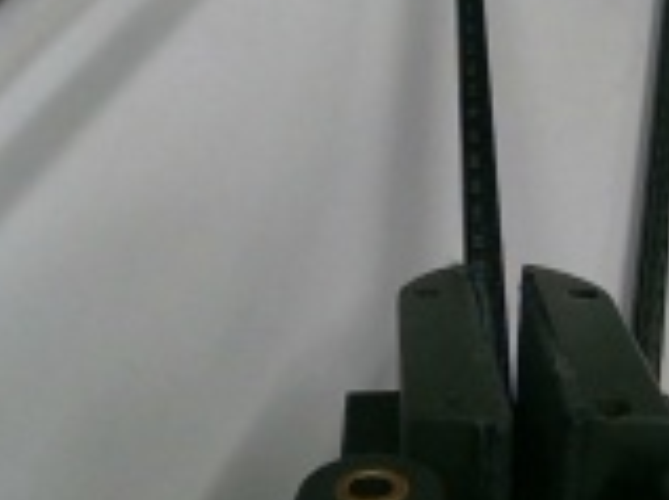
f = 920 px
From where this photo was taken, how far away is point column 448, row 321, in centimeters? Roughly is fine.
9 centimeters, roughly.

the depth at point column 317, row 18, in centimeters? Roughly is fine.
About 18 centimeters.

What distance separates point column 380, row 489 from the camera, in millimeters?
Close to 69 millimeters.

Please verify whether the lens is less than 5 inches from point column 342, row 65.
no

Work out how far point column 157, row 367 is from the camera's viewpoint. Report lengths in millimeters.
That's 143 millimeters.

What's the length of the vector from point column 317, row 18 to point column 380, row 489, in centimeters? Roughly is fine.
I'd say 13 centimeters.

